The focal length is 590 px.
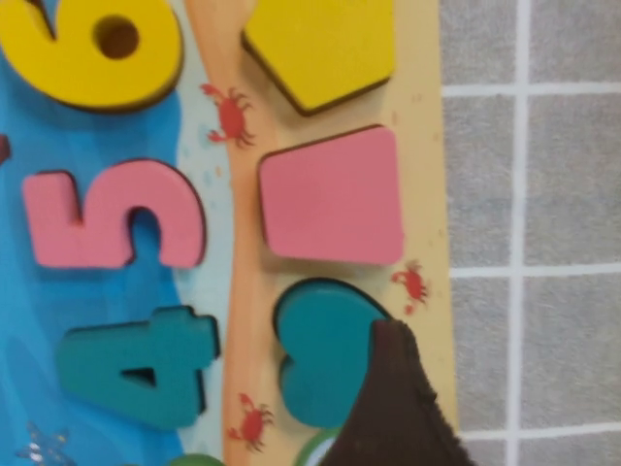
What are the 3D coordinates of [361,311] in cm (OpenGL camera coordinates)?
(1.3, -1.8, -15.1)

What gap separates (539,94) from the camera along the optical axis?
153 mm

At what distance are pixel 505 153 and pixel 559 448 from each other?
0.088m

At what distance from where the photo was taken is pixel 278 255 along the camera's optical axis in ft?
0.479

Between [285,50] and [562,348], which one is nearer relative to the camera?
[285,50]

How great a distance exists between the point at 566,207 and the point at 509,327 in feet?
0.119

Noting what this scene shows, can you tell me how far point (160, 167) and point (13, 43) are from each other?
4.2 cm

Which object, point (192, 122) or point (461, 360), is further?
point (461, 360)

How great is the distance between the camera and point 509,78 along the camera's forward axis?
151 mm

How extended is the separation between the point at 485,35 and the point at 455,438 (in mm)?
111

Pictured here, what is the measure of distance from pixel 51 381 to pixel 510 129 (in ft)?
0.447

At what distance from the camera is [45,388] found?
0.512 feet

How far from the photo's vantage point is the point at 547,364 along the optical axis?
0.168m

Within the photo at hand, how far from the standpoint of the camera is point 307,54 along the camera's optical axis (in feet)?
0.451

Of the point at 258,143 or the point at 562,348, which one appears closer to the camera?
the point at 258,143

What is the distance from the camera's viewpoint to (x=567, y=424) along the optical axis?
0.172 meters

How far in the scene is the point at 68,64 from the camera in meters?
0.134

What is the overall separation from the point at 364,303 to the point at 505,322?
43 mm

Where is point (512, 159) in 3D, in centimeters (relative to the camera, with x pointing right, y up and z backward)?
(5.3, 2.1, -15.6)

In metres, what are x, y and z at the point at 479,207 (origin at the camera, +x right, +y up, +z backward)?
(0.045, 0.009, -0.158)

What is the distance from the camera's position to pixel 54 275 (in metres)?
0.150
